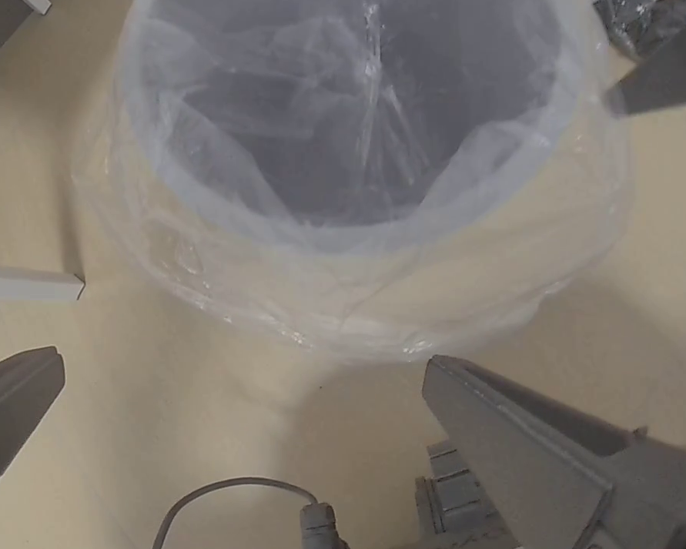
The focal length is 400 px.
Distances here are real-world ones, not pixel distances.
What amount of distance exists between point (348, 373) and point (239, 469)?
0.491 ft

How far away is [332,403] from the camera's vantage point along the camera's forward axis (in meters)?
0.392

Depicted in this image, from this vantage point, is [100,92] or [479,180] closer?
[479,180]

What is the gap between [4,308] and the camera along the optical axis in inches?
16.89

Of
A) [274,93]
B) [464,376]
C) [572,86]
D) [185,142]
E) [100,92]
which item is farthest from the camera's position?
[100,92]

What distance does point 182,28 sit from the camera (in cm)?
17.7

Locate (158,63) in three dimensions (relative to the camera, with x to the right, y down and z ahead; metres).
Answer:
(-0.093, -0.108, 0.170)

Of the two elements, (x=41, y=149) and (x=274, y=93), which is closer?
(x=274, y=93)

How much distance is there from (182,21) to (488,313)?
348 millimetres

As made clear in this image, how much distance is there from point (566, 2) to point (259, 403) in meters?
0.397

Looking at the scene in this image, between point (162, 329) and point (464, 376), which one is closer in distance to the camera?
point (464, 376)

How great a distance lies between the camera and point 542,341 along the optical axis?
0.380 m

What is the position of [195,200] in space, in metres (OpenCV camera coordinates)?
(-0.061, -0.030, 0.156)

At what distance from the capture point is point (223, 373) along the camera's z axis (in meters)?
0.401

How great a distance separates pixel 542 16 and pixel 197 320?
1.277 ft

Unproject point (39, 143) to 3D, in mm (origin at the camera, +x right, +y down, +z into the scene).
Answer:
(-427, -168, 434)

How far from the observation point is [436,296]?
0.374m

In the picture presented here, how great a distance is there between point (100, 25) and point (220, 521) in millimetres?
673

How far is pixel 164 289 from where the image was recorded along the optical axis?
40.9 cm

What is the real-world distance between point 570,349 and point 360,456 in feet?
0.716

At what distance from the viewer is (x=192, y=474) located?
1.318 ft

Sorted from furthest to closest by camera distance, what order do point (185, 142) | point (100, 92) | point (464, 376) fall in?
1. point (100, 92)
2. point (185, 142)
3. point (464, 376)

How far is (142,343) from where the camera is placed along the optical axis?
410 millimetres
